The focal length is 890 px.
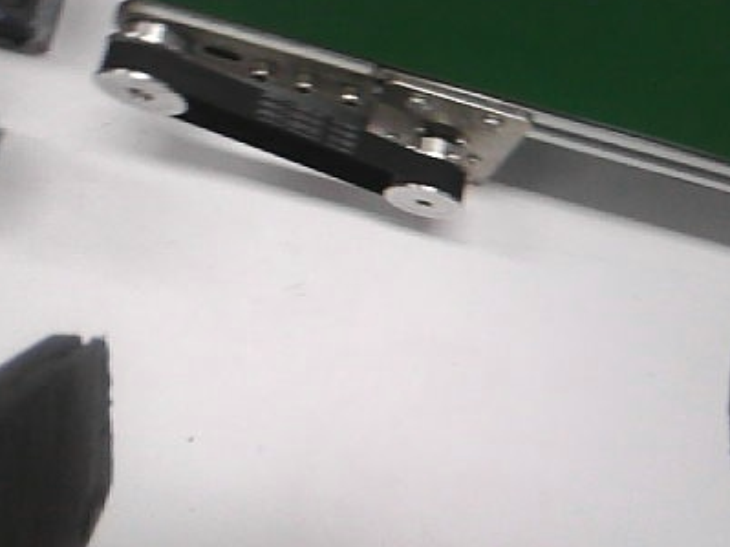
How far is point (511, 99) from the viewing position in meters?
0.28

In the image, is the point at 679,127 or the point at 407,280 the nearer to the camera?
the point at 679,127

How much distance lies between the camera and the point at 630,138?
0.28 m

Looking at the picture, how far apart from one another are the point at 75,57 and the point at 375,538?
0.670 ft

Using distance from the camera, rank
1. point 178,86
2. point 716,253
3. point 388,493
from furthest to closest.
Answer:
1. point 716,253
2. point 388,493
3. point 178,86

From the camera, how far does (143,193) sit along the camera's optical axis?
0.33m

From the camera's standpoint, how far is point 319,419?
31.9cm

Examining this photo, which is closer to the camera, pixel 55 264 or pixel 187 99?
pixel 187 99

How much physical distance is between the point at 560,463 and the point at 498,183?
0.345ft

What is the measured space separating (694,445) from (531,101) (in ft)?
0.48

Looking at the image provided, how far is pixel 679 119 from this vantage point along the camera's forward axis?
0.28 metres

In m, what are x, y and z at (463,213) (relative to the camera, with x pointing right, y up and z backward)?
(0.038, 0.023, -0.339)

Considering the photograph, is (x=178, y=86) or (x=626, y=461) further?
(x=626, y=461)

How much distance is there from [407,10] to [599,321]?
13.9 cm

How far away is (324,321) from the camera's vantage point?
326 mm

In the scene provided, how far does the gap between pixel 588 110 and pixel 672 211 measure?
90mm

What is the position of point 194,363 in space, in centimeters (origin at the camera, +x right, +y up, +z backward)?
(-5.8, -3.0, -31.8)

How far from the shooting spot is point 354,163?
29.2cm

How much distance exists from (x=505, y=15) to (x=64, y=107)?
16.5 cm

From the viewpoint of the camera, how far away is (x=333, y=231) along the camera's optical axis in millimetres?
333

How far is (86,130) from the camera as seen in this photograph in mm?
332

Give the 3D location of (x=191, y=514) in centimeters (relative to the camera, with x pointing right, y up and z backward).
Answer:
(-5.6, -7.8, -30.8)

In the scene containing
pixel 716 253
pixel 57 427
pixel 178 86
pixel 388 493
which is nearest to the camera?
pixel 57 427
